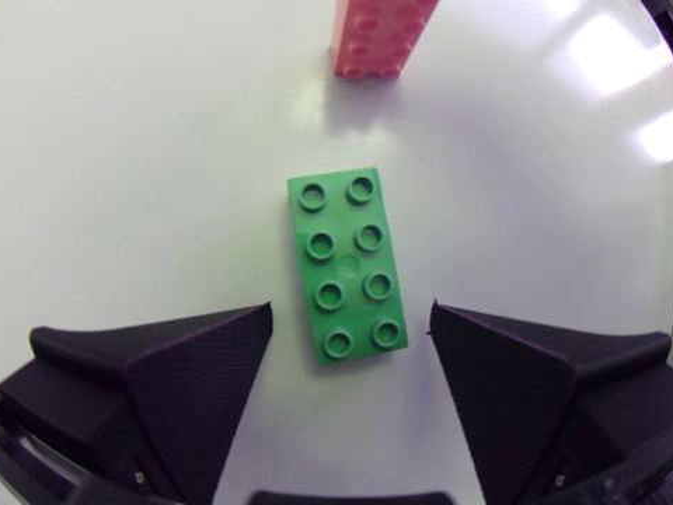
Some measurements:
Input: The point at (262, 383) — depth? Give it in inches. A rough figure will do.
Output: 5 in
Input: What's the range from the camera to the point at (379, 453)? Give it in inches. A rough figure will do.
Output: 5 in
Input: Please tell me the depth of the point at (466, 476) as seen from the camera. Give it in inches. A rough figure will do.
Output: 5 in
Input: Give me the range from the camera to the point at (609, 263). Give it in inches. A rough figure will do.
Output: 5 in
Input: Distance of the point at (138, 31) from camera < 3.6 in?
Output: nope
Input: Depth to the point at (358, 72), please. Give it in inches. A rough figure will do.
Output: 5 in
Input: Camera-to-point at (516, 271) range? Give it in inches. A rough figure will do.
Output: 5 in
